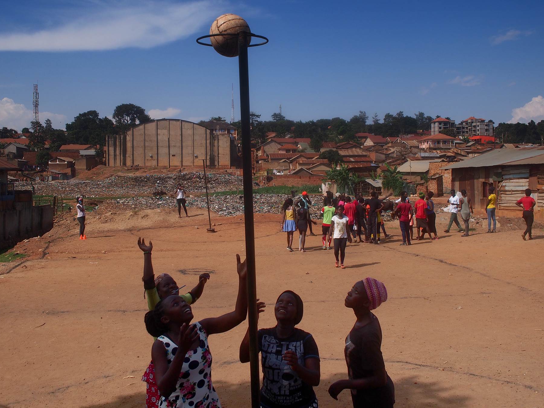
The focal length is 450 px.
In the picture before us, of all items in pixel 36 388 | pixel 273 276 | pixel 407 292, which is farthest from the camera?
pixel 273 276

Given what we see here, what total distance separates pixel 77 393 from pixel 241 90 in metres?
4.31

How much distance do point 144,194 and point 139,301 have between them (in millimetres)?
35459

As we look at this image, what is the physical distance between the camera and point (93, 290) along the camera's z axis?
9952 mm

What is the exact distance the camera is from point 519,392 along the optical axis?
183 inches

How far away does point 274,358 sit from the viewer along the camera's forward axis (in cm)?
309

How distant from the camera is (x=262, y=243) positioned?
1628 cm

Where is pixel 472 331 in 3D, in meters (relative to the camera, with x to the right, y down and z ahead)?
(2.94, 1.87, 6.64)

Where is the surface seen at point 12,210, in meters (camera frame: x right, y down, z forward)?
(-13.55, 0.31, 23.37)

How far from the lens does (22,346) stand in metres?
6.78

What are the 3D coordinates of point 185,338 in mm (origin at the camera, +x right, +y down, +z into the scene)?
(-489, 764, 2546)

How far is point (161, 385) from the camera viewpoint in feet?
8.88

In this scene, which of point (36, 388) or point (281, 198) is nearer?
point (36, 388)

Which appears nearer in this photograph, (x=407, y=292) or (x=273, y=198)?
(x=407, y=292)

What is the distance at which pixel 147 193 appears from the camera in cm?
4345

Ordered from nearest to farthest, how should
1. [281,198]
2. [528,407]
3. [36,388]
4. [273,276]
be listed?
[528,407], [36,388], [273,276], [281,198]

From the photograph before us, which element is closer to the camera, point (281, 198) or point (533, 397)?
point (533, 397)

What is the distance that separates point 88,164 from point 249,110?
7247 cm

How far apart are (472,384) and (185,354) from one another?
363 cm

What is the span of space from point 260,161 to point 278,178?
25.7m

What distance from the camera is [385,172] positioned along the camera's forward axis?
35225 millimetres

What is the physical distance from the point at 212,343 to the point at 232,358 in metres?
0.67

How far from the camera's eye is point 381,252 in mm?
13659
